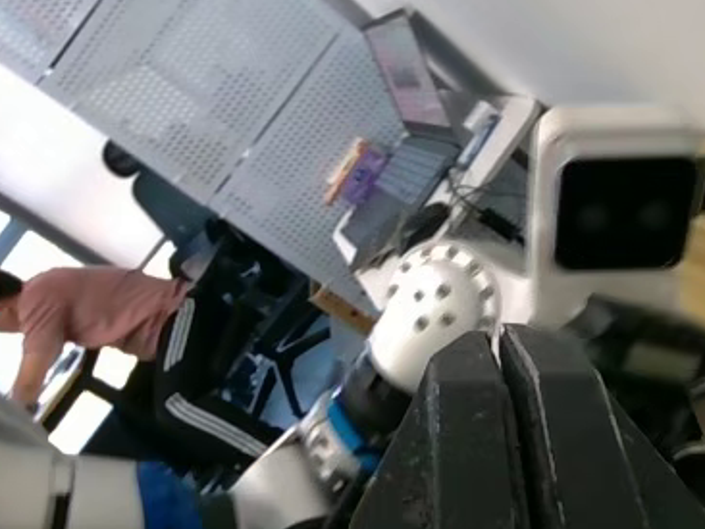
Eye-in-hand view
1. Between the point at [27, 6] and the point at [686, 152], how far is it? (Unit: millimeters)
1414 millimeters
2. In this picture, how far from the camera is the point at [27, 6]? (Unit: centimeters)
137.8 centimeters
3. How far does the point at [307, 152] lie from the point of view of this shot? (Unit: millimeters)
1496 millimeters
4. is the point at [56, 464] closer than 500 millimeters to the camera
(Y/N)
Y
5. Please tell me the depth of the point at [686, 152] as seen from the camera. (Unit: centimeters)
19.9 centimeters
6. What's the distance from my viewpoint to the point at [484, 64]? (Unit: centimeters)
114.1 centimeters
